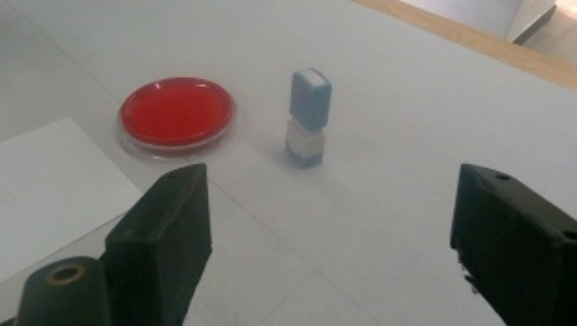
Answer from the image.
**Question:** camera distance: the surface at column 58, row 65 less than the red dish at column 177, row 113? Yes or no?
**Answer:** no

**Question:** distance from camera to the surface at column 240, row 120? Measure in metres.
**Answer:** 0.295 metres

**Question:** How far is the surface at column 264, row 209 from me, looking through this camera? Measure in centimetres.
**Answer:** 23.5 centimetres

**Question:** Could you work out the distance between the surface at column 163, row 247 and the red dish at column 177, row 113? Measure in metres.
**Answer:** 0.220 metres

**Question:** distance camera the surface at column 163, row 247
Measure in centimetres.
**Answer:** 7.0 centimetres

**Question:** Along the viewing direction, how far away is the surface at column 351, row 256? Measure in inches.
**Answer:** 8.4 inches

